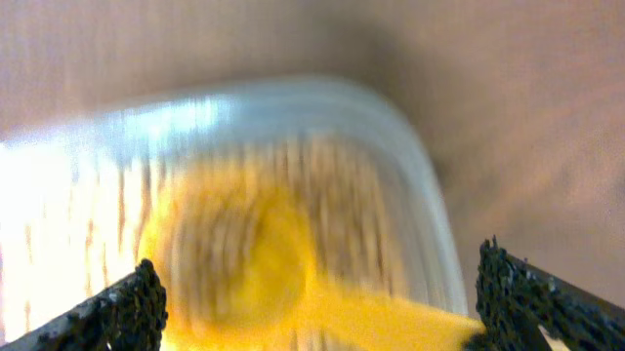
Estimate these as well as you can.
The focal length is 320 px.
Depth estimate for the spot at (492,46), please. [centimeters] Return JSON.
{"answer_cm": 20.0}
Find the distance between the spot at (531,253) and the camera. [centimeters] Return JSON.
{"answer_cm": 18.1}
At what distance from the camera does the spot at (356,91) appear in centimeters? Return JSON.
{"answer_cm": 18.9}
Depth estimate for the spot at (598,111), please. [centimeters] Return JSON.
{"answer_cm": 19.8}
